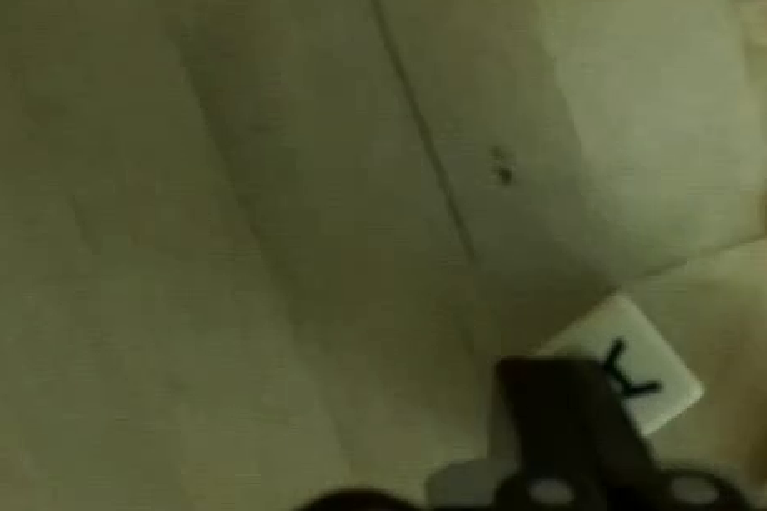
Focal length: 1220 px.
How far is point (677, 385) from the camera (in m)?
0.17
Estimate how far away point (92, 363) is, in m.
0.18
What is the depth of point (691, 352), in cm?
17.1
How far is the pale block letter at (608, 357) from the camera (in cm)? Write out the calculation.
Real size ≈ 1.9 cm
Opposite edges: (576, 320), (667, 424)
Size in the image = sqrt((667 - 576)^2 + (424 - 320)^2) = 138 px
Distance = focal length * real size / size in the image = 1220 * 1.9 / 138 = 16.8 cm
